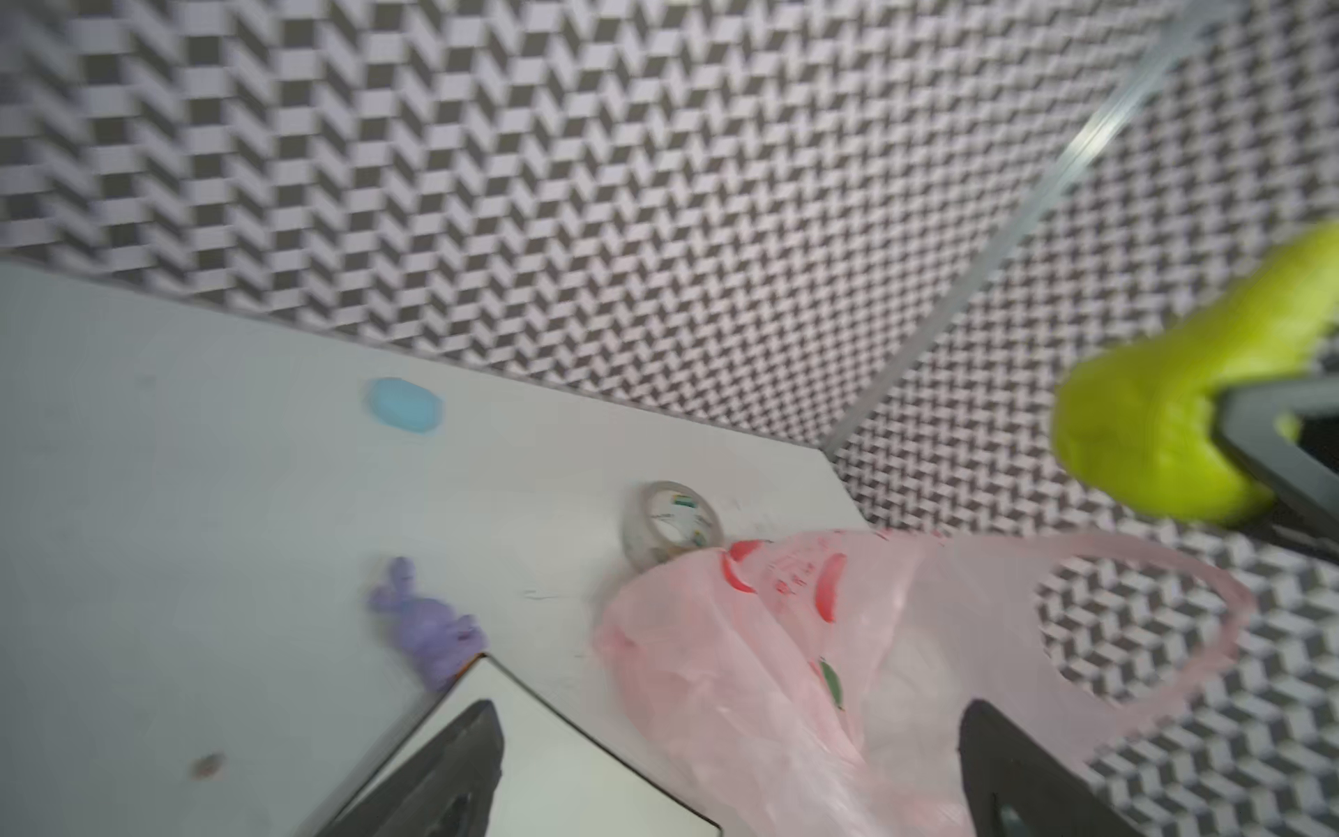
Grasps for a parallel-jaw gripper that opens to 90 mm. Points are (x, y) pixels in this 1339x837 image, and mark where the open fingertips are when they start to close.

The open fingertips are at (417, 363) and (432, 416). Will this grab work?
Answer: No

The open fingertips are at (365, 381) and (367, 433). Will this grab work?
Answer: No

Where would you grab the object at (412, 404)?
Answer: [[356, 395], [446, 409]]

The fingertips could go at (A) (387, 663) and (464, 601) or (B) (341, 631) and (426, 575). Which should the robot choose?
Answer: A

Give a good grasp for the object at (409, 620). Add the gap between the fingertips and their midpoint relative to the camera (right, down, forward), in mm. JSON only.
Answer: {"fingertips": [[392, 678], [495, 625]], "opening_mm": 72, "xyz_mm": [-194, 132, 336]}

